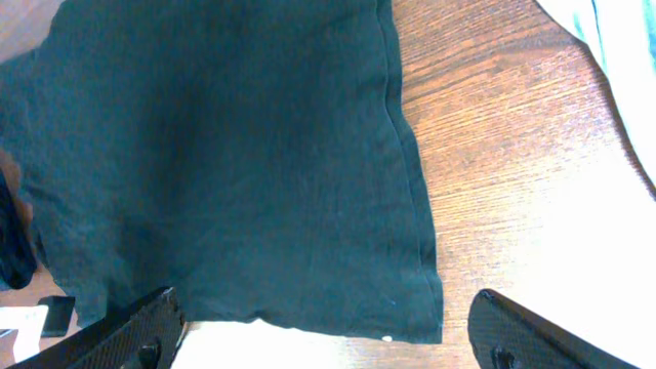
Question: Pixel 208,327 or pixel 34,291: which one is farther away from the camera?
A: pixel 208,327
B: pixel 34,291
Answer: B

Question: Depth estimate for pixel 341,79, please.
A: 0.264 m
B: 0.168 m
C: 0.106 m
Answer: A

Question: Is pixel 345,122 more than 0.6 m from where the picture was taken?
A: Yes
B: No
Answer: B

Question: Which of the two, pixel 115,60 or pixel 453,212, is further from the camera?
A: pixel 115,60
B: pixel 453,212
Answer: A

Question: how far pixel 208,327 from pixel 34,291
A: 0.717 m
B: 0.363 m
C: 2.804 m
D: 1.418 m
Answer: B

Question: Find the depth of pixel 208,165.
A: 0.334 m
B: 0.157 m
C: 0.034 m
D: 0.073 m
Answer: A

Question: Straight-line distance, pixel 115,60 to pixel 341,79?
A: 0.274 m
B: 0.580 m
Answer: A

